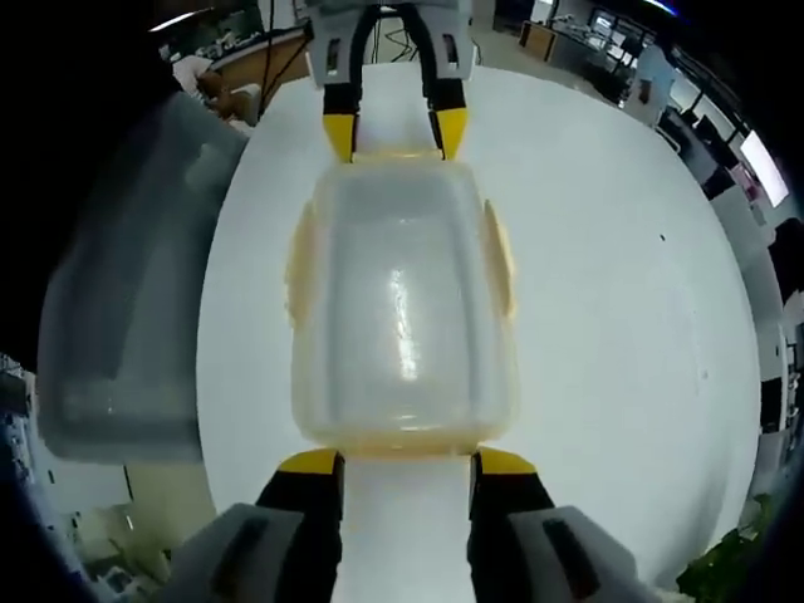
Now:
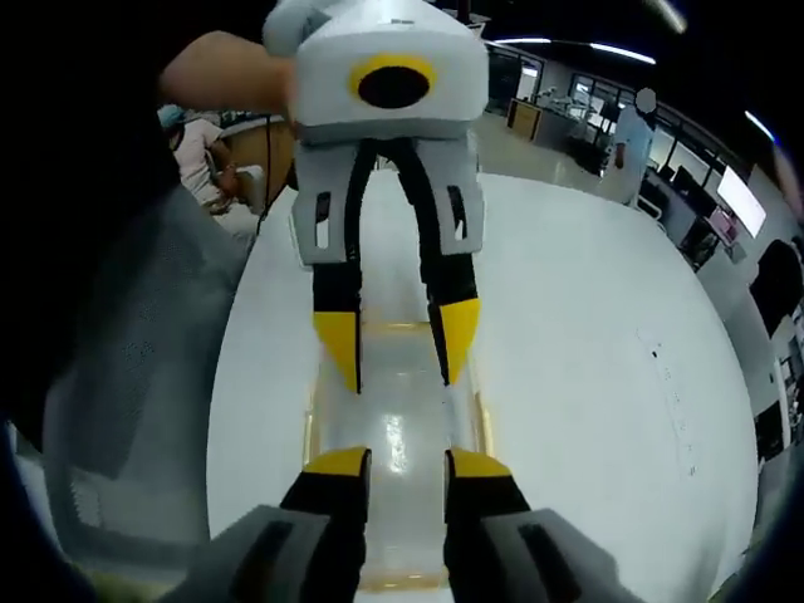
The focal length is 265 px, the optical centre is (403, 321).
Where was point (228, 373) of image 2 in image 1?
[224, 233]
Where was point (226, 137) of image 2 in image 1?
[219, 67]
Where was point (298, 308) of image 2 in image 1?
[294, 166]
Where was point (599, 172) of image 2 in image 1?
[619, 101]
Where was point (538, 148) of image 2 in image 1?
[553, 68]
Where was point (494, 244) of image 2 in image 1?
[492, 115]
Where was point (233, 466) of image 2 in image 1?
[221, 317]
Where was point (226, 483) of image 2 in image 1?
[214, 337]
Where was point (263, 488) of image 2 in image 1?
[249, 332]
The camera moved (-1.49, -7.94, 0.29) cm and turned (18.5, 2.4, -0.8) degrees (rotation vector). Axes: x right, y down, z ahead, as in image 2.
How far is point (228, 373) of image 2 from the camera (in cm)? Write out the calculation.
Match in image 1: (224, 233)
Lens distortion: too large to triangulate
Estimated depth ≈ 23.6 cm
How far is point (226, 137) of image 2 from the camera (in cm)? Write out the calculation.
Match in image 1: (219, 67)
Lens distortion: too large to triangulate
Estimated depth ≈ 119.3 cm
